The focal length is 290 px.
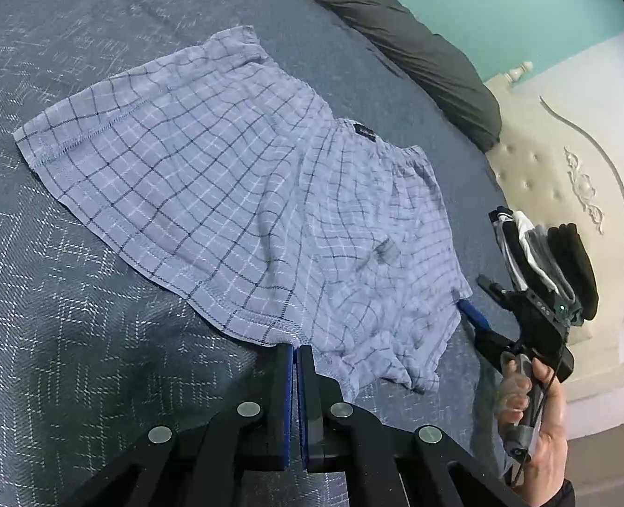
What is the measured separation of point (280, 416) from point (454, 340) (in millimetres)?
281

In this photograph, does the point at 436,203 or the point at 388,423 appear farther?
the point at 436,203

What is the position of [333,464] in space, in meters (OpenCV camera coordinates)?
(0.007, 0.054, 0.059)

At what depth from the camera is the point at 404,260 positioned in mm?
245

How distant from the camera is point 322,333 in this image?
5.75 inches

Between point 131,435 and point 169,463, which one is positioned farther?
point 131,435

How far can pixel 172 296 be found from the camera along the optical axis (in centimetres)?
10.8

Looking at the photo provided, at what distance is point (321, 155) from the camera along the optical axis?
208mm

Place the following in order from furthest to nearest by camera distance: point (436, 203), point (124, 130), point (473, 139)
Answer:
point (473, 139), point (436, 203), point (124, 130)

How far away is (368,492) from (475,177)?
0.95 meters

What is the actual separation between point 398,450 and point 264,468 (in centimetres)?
3.6

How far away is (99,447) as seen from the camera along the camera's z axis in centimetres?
6.2

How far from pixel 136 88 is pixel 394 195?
0.24 m

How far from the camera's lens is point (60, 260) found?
3.11 inches

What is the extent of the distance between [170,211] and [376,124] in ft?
1.03

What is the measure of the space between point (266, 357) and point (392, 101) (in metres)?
0.52

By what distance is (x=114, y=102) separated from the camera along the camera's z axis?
0.357 ft

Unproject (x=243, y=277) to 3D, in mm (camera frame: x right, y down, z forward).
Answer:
(-32, 11, 132)

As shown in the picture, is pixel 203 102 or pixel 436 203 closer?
pixel 203 102

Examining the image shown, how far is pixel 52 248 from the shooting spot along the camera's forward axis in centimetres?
7.7

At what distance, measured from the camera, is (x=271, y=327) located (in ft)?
0.42

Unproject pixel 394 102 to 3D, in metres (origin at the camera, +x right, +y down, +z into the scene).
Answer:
(0.167, -0.298, 0.489)

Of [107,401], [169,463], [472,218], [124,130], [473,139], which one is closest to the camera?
[169,463]
